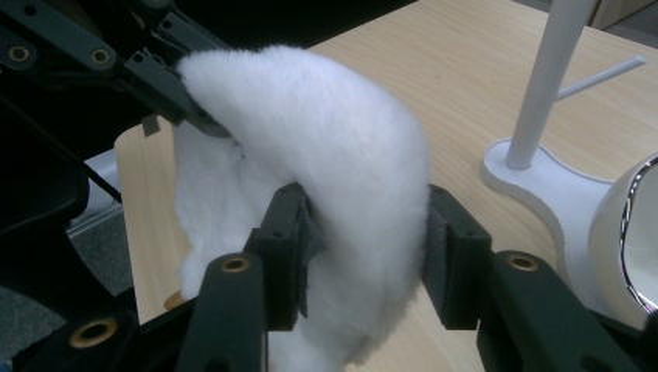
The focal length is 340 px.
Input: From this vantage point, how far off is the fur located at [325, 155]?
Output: Approximately 9.5 cm.
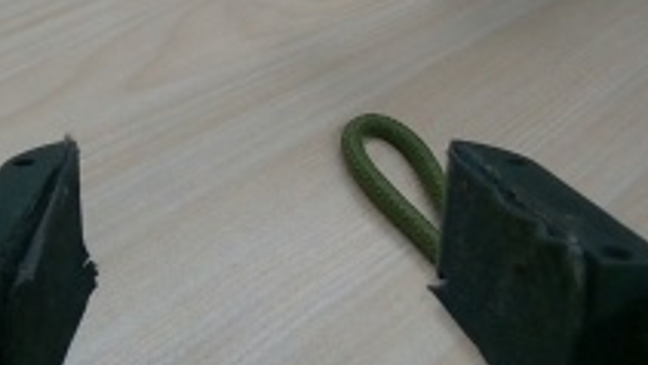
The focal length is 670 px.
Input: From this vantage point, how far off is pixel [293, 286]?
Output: Approximately 19.4 cm.
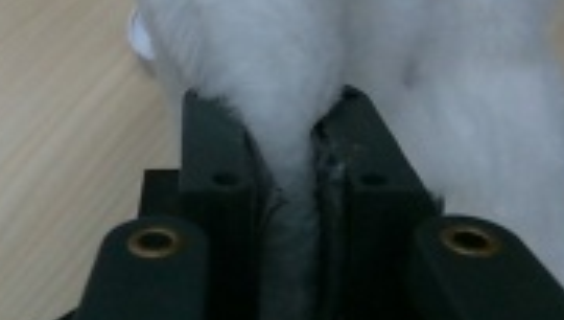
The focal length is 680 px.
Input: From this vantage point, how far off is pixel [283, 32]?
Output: Approximately 9.2 cm.
